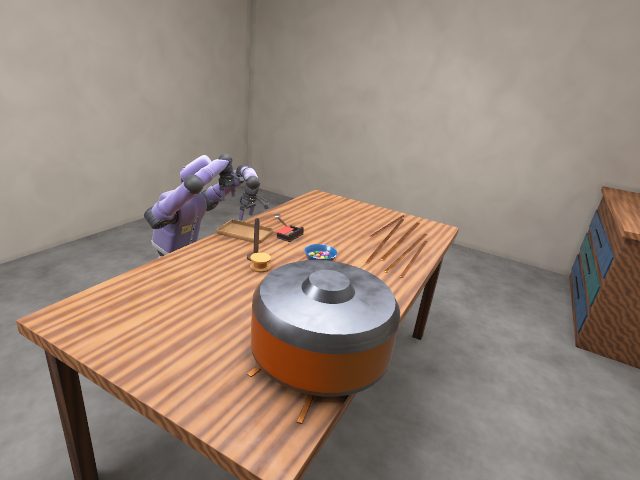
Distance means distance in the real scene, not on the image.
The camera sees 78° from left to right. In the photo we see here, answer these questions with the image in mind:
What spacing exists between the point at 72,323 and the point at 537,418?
2.254 meters

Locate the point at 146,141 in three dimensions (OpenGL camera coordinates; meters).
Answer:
(-1.652, 0.938, -3.771)

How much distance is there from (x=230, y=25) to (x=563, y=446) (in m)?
4.618

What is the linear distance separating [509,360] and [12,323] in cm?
309.1

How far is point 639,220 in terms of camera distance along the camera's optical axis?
2.596m

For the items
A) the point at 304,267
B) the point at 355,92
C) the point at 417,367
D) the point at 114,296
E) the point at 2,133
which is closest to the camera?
the point at 304,267

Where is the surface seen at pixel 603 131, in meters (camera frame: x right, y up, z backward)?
(2.364, 0.905, -3.303)

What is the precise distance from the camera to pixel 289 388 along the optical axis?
3.495 ft

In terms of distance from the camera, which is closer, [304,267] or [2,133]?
[304,267]

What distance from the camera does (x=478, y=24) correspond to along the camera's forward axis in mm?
3486

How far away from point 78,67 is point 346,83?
246.8cm

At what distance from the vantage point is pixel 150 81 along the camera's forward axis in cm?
362.7

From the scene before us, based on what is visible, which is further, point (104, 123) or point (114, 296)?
point (104, 123)

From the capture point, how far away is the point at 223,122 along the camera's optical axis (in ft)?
15.135

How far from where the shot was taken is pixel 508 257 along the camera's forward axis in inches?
157.29

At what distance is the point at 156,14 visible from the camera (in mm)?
3491

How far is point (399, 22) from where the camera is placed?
3787mm

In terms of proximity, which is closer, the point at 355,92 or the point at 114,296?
the point at 114,296

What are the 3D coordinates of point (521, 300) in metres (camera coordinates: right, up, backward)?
(1.664, -0.500, -3.270)

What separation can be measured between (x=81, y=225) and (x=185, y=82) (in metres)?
1.710

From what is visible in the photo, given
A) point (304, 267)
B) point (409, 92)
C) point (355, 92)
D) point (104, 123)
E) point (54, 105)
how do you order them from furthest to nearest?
point (355, 92) → point (409, 92) → point (104, 123) → point (54, 105) → point (304, 267)

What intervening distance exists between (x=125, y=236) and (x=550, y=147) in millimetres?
3890

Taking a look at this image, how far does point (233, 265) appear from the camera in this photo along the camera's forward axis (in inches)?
66.28
